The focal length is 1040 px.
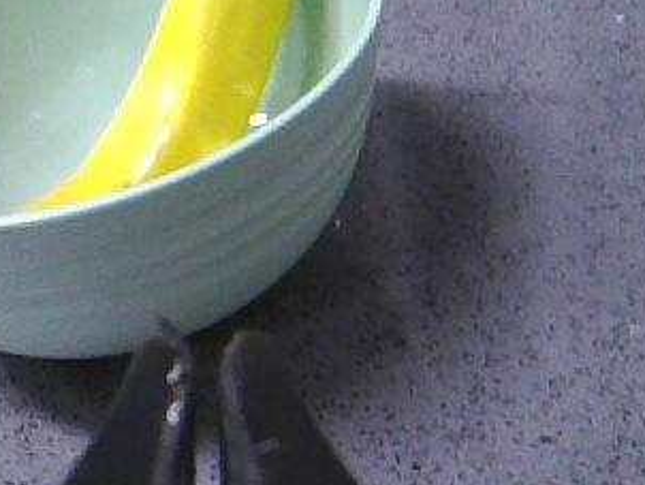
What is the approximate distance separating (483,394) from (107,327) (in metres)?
0.110

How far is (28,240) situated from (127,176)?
10.0 cm

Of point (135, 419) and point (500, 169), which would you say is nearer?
point (135, 419)

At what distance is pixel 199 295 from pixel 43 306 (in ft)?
0.142

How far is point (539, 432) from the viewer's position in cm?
30.4

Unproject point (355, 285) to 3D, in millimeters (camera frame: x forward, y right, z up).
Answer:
(357, 11, -14)

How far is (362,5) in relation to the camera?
327 mm

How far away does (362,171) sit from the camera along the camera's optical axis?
0.405 m

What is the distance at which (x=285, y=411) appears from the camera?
9.5cm

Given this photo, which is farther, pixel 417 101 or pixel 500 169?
pixel 417 101

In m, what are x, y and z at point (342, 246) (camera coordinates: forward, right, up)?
(0.372, 0.007, -0.001)

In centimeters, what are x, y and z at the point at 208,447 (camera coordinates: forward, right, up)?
(9.5, -1.0, -1.8)

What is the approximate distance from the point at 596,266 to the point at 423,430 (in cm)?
8.6

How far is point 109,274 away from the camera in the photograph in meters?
0.270

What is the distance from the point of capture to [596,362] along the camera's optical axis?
0.321 meters

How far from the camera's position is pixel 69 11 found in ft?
1.336

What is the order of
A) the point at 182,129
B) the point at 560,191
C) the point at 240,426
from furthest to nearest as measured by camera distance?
the point at 560,191
the point at 182,129
the point at 240,426

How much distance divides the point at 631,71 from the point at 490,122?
0.063 m

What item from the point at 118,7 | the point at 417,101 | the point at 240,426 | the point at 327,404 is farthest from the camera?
the point at 417,101

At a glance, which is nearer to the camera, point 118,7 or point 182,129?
point 182,129

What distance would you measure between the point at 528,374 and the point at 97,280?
0.130 metres

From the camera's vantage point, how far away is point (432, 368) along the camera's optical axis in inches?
12.82

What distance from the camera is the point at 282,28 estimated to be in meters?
0.362
